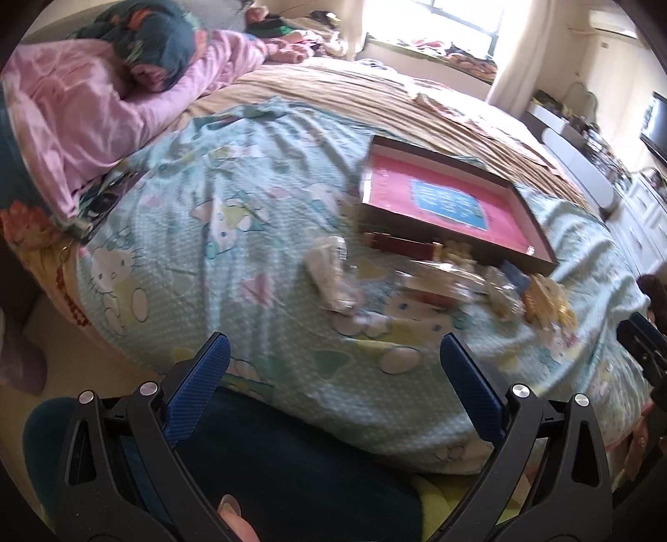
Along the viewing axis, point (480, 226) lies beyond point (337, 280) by 12.9 centimetres.
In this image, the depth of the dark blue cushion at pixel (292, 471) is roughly 15.0 centimetres.
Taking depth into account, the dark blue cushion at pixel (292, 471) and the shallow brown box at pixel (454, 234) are 27.8 centimetres apart.
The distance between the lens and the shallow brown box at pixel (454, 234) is 26.1 centimetres.
